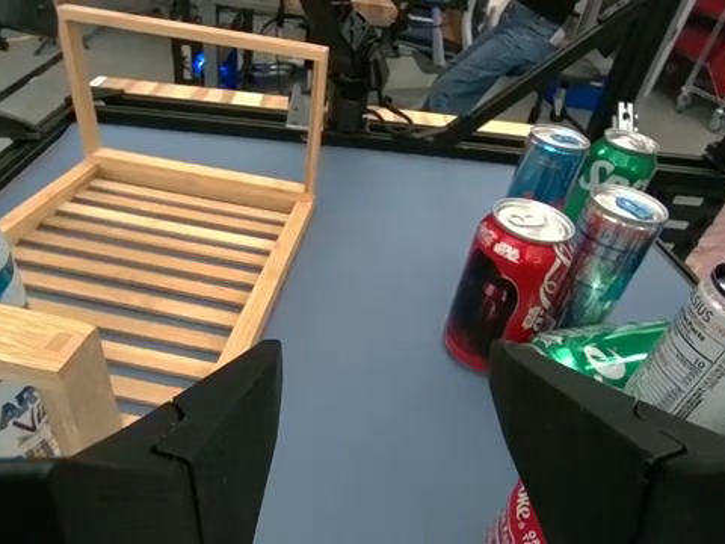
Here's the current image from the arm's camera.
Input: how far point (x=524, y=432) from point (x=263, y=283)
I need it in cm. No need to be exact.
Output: roughly 33 cm
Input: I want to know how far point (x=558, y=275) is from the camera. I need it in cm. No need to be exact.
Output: roughly 32 cm
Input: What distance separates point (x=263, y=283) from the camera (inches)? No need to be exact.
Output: roughly 16 in
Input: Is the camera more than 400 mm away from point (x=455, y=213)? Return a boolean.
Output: true
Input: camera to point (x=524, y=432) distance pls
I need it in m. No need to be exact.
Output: roughly 0.09 m
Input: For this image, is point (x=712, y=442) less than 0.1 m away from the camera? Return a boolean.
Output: true
